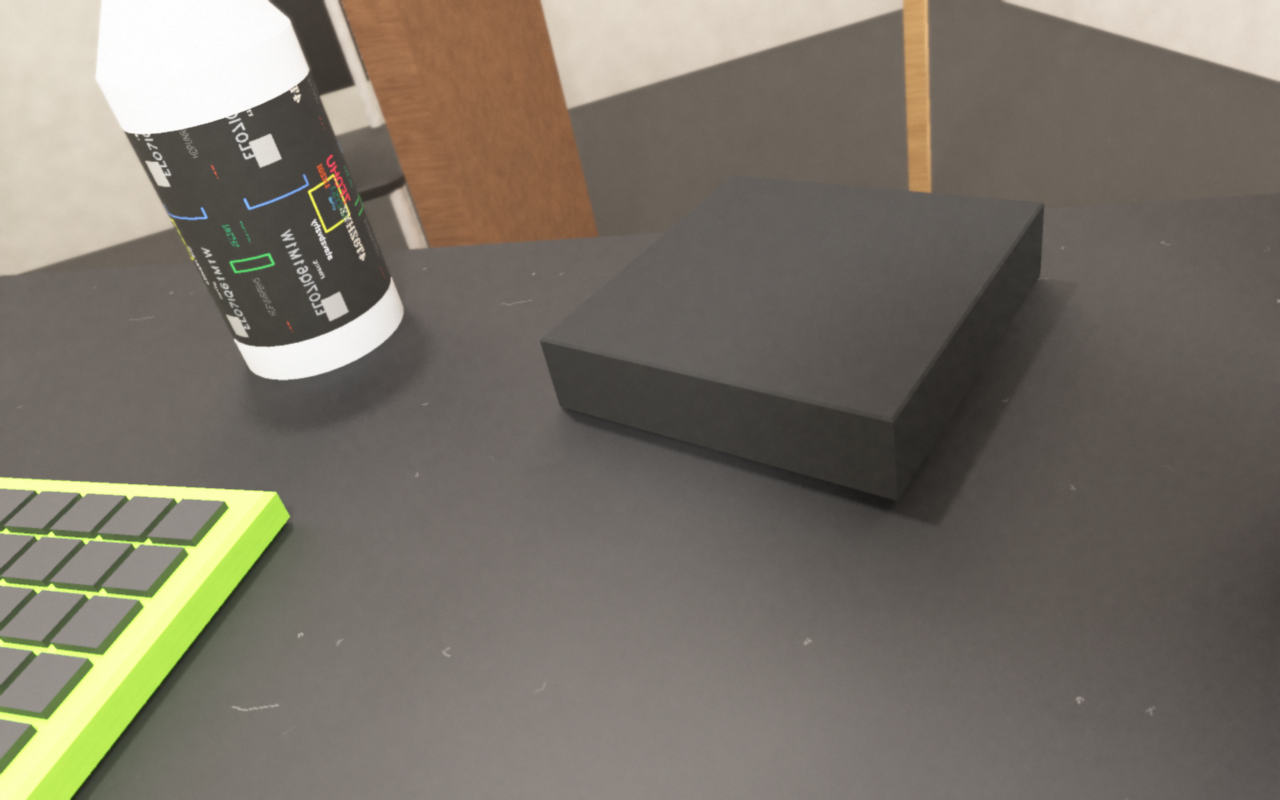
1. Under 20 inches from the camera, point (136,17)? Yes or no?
Yes
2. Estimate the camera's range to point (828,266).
11.7 inches
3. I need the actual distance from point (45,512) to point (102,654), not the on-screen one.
3.0 inches
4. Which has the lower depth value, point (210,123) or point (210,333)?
Point (210,123)
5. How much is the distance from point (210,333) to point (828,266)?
10.6 inches
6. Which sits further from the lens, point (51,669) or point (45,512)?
Point (45,512)
